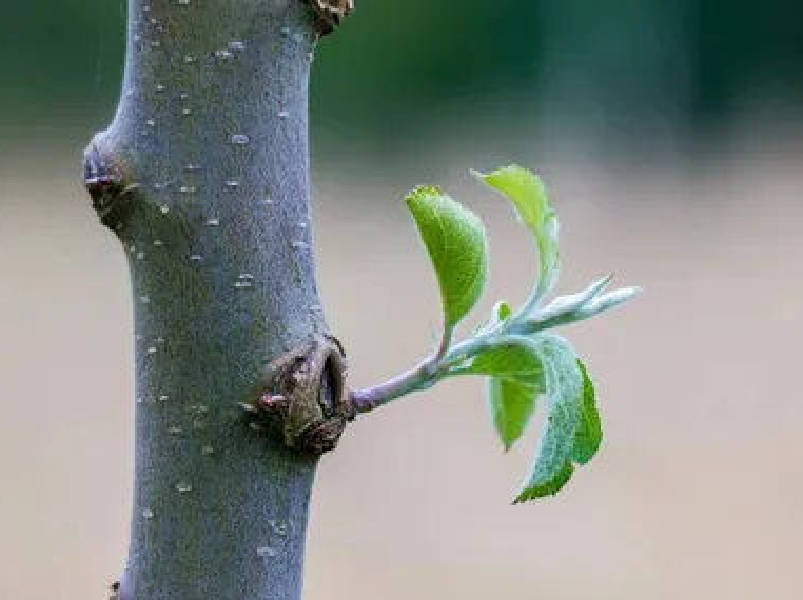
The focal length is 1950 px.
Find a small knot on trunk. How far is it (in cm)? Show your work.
Position in the image: (308, 396)
Edges: (300, 449), (319, 335)
Size in pixels = sqrt((319 - 300)^2 + (449 - 335)^2) = 116 px
Actual size: about 1.8 cm
Distance from the camera = focal length * actual size / size in pixels = 1950 * 1.8 / 116 = 30.3 cm
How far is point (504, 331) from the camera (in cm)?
33.1
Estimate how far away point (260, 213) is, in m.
0.305
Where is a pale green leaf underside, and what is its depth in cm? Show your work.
Position in the image: (563, 422)
Edges: (555, 493), (570, 344)
Size in pixels = sqrt((570 - 555)^2 + (493 - 344)^2) = 150 px
Actual size: about 2.6 cm
Distance from the camera = focal length * actual size / size in pixels = 1950 * 2.6 / 150 = 33.8 cm
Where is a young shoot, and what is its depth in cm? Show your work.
Position in the image: (508, 331)
Edges: (475, 175), (559, 487)
Size in pixels = sqrt((559 - 475)^2 + (487 - 175)^2) = 323 px
Actual size: about 5.5 cm
Distance from the camera = focal length * actual size / size in pixels = 1950 * 5.5 / 323 = 33.2 cm
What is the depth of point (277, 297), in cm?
30.6
